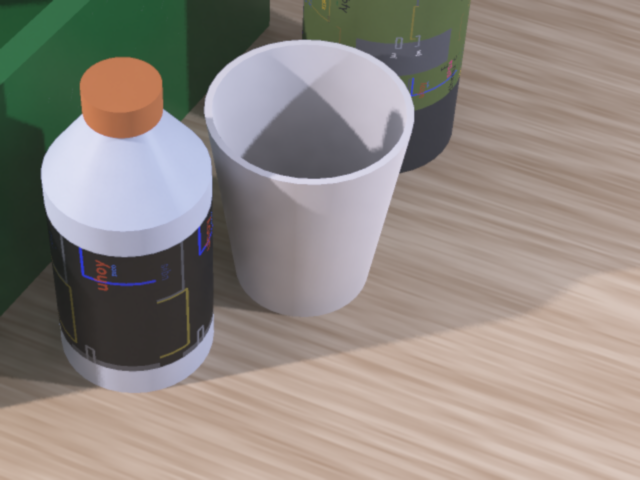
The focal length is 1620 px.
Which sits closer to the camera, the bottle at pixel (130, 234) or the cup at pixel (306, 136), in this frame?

The bottle

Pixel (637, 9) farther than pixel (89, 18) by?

About 19.3 cm

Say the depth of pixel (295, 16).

About 84.8 cm

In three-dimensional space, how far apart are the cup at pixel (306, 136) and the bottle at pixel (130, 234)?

About 13.5 cm

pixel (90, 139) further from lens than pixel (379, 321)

No

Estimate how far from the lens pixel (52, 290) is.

About 71.6 cm

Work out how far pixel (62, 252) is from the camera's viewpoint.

About 63.1 cm

